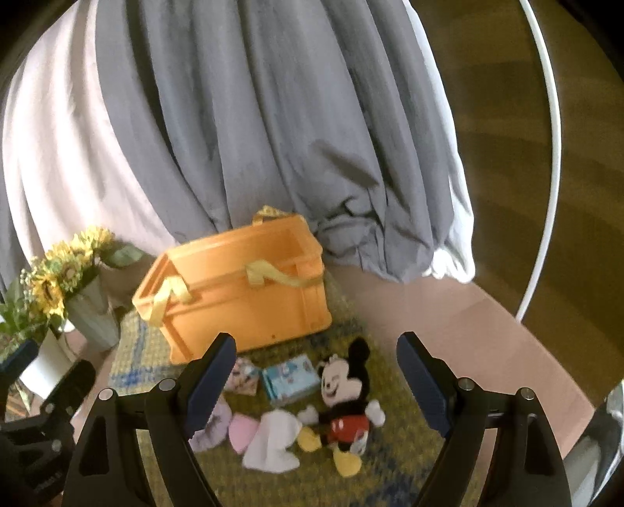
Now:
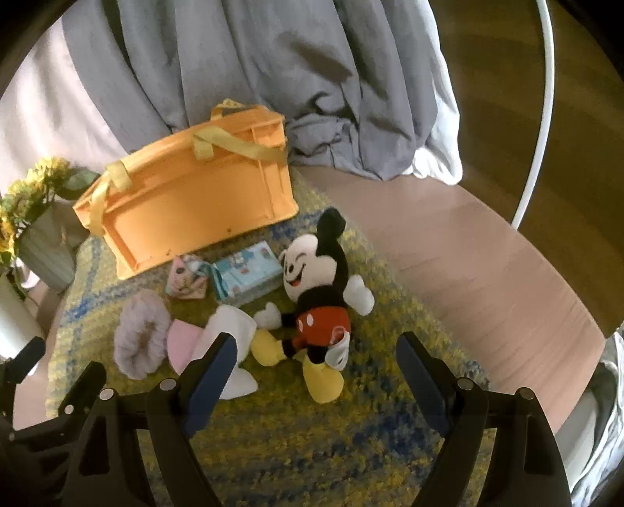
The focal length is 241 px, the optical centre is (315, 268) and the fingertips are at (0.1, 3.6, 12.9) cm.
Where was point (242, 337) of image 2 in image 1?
[291, 432]
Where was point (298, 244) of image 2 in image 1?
[333, 367]
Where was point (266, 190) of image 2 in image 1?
[305, 308]
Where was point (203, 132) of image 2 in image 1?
[254, 264]
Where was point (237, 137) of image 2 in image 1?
[283, 272]
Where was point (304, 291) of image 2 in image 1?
[337, 403]
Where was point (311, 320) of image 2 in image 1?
[342, 424]
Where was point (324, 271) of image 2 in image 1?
[353, 390]
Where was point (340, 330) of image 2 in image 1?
[361, 432]
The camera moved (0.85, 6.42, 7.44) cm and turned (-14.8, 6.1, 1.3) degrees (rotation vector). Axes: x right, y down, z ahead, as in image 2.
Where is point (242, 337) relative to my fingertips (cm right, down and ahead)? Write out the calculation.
Same point in image 1: (291, 432)
Lens distortion: large, but it mostly cancels out here
Corrected for the turn = (291, 432) rotated by (14.8, -6.1, -1.3) degrees = (272, 355)
Disparity in x = 272 − 242 = 30 px
Pixels from centre = 272 − 315 = -43 px
Depth = (focal length × move right − pixels from centre × move ahead) / disparity = (241 × 0.85 − (-43) × 7.44) / 30 = (204.85 − (-319.92)) / 30 = 524.77 / 30 = 17.5 cm
Right of the camera ≈ -5.6 cm
Down from the camera ≈ 5.4 cm
Offset = (right, down, depth) − fingertips = (-5.6, 5.4, 17.5) − (0.1, 3.6, 12.9) = (-5.7, 1.8, 4.6) cm
Between the fingers? no
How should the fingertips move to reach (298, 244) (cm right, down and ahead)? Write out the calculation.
Same point in image 1: (333, 367)
Lens distortion: too large to triangulate
Estimated depth ≈ 20.6 cm
Right of the camera = (x − centre x) × depth / focal length = (298 − 315) × 20.6 / 241 = -1.5 cm
Down from the camera = (y − centre y) × depth / focal length = (244 − 268) × 20.6 / 241 = -2.1 cm
Offset = (right, down, depth) − fingertips = (-1.5, -2.1, 20.6) − (0.1, 3.6, 12.9) = (-1.6, -5.7, 7.7) cm
Between the fingers? no
